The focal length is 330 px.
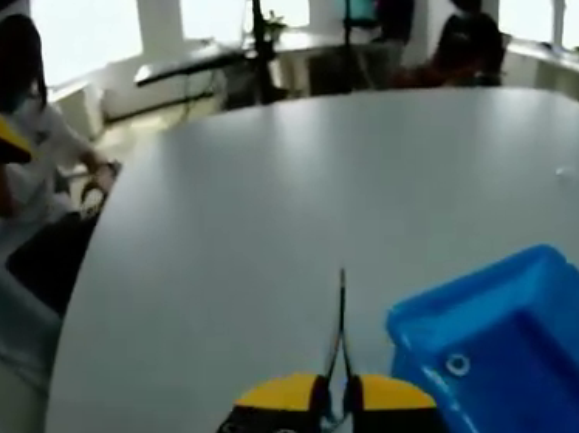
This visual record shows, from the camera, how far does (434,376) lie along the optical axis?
111 millimetres

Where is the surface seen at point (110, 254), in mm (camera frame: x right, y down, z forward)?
(-182, 38, 295)

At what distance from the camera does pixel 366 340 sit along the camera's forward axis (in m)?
0.192

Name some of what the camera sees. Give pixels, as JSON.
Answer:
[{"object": "tweezers", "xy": [342, 314]}]

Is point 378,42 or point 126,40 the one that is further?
point 126,40

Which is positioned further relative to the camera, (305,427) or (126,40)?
(126,40)

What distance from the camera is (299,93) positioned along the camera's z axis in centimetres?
269.6

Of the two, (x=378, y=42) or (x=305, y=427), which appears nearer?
(x=305, y=427)

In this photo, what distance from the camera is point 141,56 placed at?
3602 mm

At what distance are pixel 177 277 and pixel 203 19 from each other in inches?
167.44

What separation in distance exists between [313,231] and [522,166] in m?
0.305

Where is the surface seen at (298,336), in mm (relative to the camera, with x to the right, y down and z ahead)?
(4, 77, 202)

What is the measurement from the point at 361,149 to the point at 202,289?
11.33 inches

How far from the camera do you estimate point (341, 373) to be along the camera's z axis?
17.8 cm

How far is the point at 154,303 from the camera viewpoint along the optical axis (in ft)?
0.775

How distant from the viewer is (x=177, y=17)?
3.447 metres

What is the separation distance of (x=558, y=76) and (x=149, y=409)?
136.19 inches

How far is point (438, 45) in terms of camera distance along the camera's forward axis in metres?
1.838
